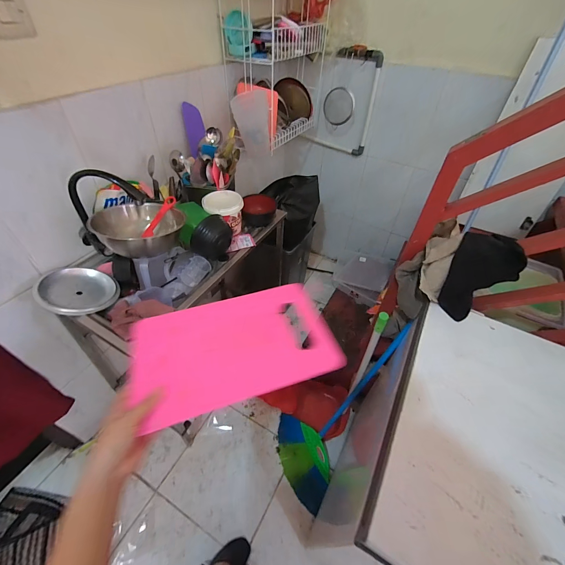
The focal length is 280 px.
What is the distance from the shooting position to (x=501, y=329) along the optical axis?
65.6 cm

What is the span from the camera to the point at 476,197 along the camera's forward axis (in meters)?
0.609

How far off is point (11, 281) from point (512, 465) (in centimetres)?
115.5

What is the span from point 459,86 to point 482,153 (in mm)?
893

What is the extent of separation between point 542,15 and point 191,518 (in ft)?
6.964

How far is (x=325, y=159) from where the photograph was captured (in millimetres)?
1631

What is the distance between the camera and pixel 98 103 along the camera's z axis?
0.737 m

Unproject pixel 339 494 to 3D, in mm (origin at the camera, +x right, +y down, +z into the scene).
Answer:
(215, 800, 1068)

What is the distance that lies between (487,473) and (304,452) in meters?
0.837

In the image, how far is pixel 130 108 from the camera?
2.669ft

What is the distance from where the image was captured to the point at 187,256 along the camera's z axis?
90.3 centimetres

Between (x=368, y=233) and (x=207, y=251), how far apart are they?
1190 mm

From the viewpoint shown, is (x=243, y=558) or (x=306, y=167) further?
(x=306, y=167)

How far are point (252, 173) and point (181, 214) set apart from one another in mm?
758

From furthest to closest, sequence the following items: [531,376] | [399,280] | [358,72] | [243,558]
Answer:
[358,72], [243,558], [399,280], [531,376]

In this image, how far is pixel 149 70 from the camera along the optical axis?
81.5cm

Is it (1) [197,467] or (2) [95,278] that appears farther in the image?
(1) [197,467]

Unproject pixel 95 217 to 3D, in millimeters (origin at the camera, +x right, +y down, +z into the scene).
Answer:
(-490, -171, 746)

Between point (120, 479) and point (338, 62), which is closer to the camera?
point (120, 479)

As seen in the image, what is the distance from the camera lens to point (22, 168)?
664 millimetres

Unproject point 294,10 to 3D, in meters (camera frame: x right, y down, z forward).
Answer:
(0.050, -1.171, 1.220)

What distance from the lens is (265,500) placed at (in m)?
1.085

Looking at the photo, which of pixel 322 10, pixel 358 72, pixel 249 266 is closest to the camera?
pixel 322 10
